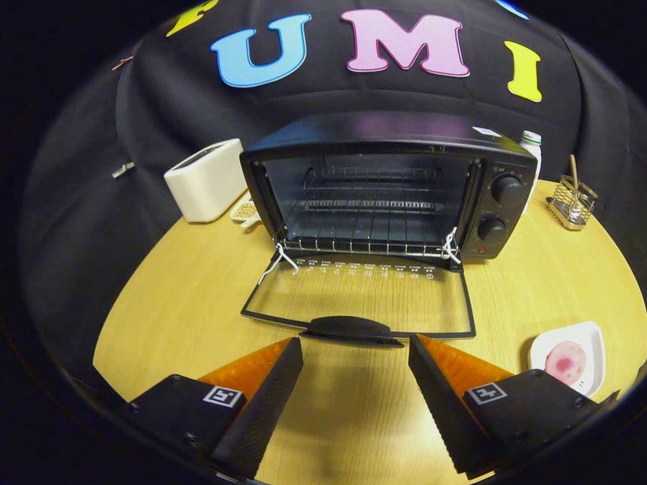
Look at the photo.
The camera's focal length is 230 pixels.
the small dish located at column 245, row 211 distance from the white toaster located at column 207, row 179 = 4.9 inches
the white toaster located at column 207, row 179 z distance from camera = 17.6 inches
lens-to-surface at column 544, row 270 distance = 9.0 inches
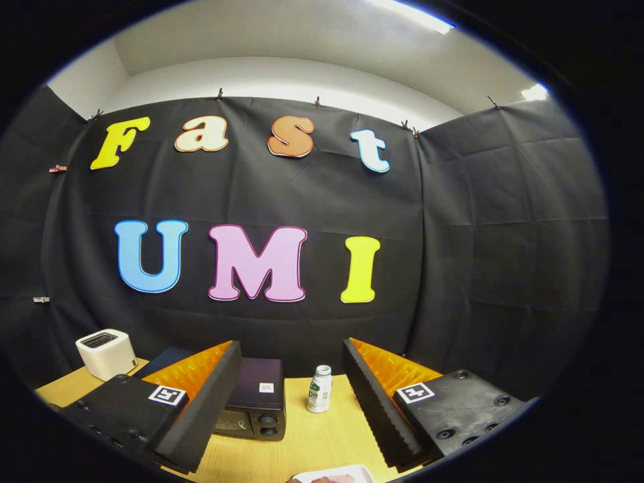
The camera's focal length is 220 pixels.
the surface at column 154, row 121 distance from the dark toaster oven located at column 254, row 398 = 52.9 inches
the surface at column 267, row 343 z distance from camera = 28.8 inches
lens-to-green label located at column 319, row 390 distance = 16.7 inches
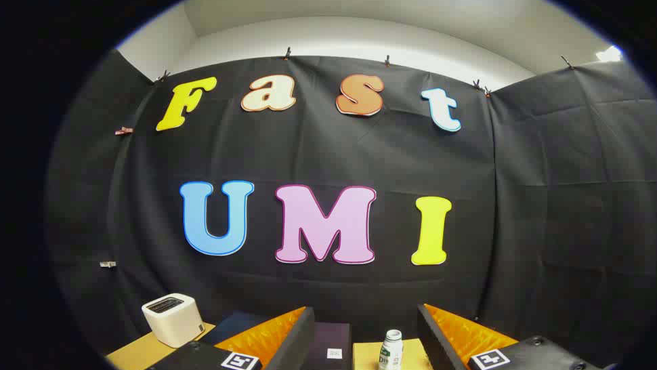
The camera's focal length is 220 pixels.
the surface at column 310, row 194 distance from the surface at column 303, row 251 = 9.1 inches
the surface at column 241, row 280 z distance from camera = 28.2 inches
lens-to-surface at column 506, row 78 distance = 44.4 inches
